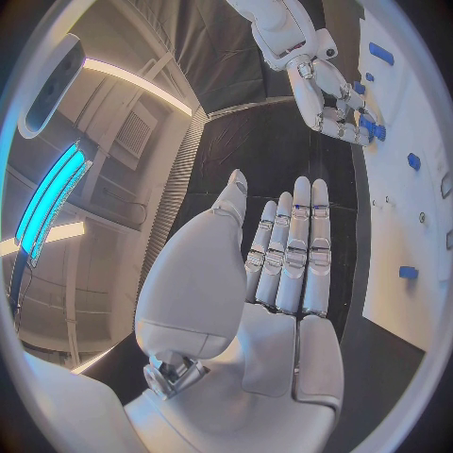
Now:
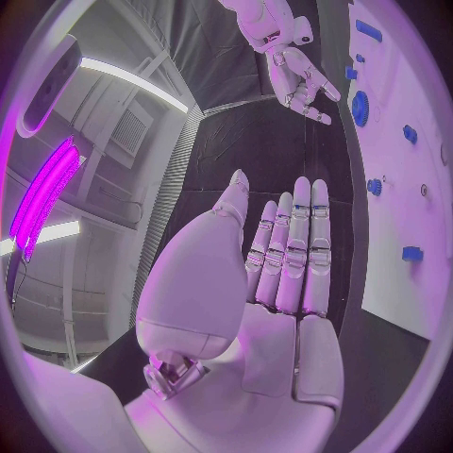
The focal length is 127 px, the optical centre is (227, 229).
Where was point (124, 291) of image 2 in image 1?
[127, 291]
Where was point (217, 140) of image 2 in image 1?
[222, 143]
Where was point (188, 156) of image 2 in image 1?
[192, 159]
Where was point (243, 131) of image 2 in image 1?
[248, 135]
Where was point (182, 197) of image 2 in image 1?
[187, 200]
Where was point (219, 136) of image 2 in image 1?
[224, 139]
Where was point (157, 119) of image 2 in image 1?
[161, 121]
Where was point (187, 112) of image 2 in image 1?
[191, 115]
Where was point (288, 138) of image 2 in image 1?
[292, 143]
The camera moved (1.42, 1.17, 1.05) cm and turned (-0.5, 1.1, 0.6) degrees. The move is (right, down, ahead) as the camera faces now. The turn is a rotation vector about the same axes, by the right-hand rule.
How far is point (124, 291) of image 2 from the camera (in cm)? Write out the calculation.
Same point in image 1: (127, 291)
Lens distortion: too large to triangulate
Estimated depth ≈ 117.4 cm
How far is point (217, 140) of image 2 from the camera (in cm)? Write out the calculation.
Same point in image 1: (222, 143)
Lens distortion: too large to triangulate
Estimated depth ≈ 103.4 cm
